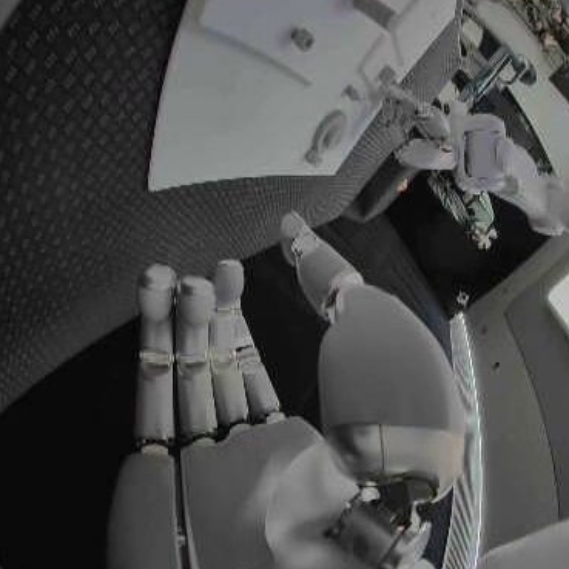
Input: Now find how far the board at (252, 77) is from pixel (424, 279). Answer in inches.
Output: roughly 110.7in
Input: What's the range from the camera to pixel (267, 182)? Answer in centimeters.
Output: roughly 29.1cm
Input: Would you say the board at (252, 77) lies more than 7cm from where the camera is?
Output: yes
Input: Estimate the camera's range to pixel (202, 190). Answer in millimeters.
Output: roughly 210mm
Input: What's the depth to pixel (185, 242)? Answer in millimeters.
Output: roughly 250mm
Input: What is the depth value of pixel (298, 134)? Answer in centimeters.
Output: roughly 24.4cm
